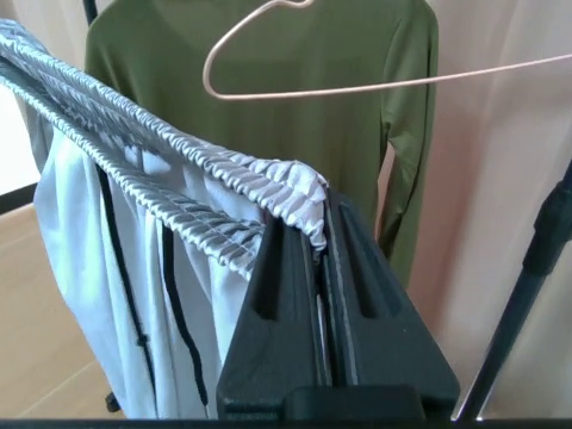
* **the point at (x=495, y=205) z-depth:** 0.654 metres
* **Distance (the point at (x=504, y=186), the point at (x=496, y=23)):** 0.252 metres
* **lens-to-point at (x=486, y=311) distance:** 0.768 metres
* **the point at (x=539, y=392) distance to camera:** 0.808 metres
* **measured depth of the point at (x=489, y=67):** 0.553 metres
* **the point at (x=433, y=180) camera distance:** 0.690 metres
* **the point at (x=496, y=23)/the point at (x=504, y=186) closer to camera:** The point at (x=496, y=23)
* **the point at (x=486, y=311) distance from the point at (x=495, y=205):** 0.244 metres
